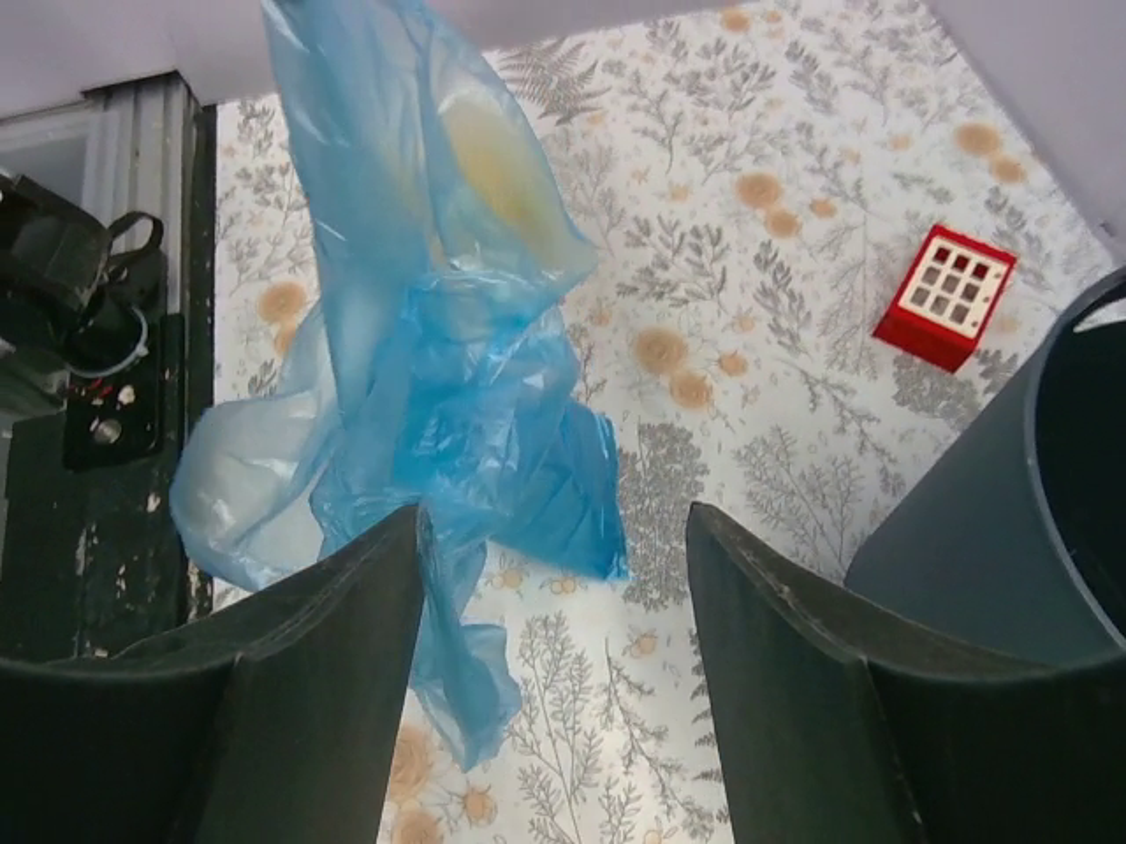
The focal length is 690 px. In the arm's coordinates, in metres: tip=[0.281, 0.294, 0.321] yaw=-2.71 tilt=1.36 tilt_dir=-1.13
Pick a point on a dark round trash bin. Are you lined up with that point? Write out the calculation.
Dark round trash bin: at (1003, 552)
Spot straight below the gripper: (577, 697)
Offset right in the picture ≈ 0.144 m
Offset up in the picture ≈ 0.019 m
Picture right, in the arm's axes = (cos(yaw), sin(yaw)) = (cos(-2.71), sin(-2.71)) = (-0.908, -0.418)
Picture up, in the arm's axes = (-sin(yaw), cos(yaw)) = (0.418, -0.908)
Move = offset right * picture right + offset up * picture up = 0.144 * (-0.908, -0.418) + 0.019 * (0.418, -0.908) = (-0.123, -0.077) m
Target = tip + move = (0.281, 0.294) + (-0.123, -0.077) = (0.158, 0.217) m
Distance to move = sqrt((-0.123)^2 + (-0.077)^2) = 0.145 m
Lined up (within 0.02 m)? 0.145 >= 0.02, so no
